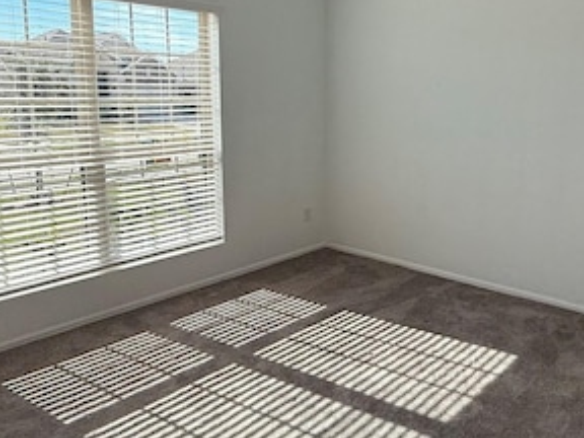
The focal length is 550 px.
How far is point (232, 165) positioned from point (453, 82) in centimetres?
173

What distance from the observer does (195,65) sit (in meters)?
3.81

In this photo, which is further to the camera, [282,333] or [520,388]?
[282,333]

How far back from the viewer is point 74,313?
3.51m

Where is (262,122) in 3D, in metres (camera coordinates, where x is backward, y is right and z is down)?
(-4.25, -0.20, -0.76)

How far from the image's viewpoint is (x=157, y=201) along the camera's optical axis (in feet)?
12.5

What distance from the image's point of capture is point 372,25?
4.24m

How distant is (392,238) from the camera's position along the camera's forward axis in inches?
177

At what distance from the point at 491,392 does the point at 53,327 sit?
8.09 feet

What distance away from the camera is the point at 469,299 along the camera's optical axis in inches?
147

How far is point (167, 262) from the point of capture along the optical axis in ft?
12.8

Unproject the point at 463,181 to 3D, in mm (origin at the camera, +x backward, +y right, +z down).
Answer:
(-3938, 1278, -287)

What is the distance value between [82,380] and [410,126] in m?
2.76

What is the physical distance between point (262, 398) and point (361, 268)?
1936mm

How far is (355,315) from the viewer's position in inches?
140

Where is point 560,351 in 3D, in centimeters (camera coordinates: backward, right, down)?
(-296, 149, 72)

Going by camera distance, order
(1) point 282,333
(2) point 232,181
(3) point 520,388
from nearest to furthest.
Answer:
(3) point 520,388
(1) point 282,333
(2) point 232,181

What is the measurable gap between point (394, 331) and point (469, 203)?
1208 mm

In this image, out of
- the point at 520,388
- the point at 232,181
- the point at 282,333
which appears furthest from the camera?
the point at 232,181

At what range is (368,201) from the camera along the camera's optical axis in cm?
461

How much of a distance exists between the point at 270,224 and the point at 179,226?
0.82 m

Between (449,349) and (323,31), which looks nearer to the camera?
(449,349)
